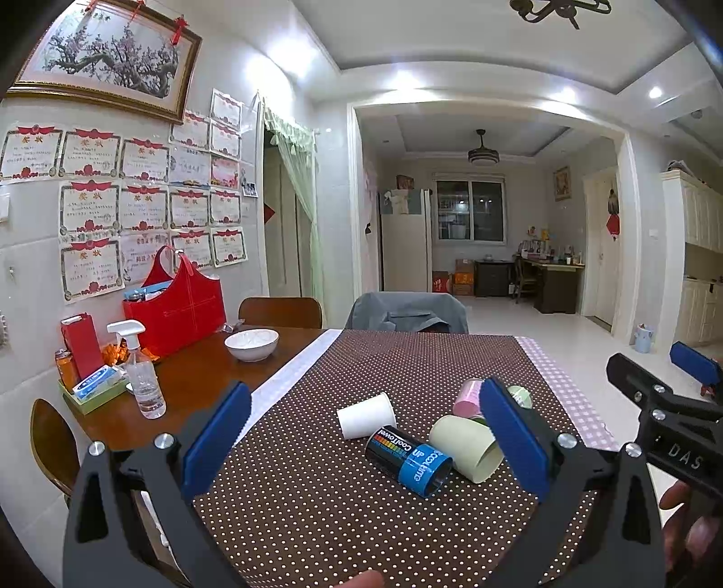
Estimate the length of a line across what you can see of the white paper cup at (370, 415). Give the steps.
Real size ≈ 9.2 cm
Edges: (340, 428), (393, 407)
Size in pixels = √((393 - 340)² + (428 - 407)²) = 57 px
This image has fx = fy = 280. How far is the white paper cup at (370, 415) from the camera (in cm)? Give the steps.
Depth = focal length × real size / size in pixels = 280 × 9.2 / 57 = 45.2 cm
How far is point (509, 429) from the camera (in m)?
0.08
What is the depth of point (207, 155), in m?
1.14
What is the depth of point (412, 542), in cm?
23.5
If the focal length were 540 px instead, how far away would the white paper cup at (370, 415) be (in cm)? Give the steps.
Depth = focal length × real size / size in pixels = 540 × 9.2 / 57 = 87.2 cm
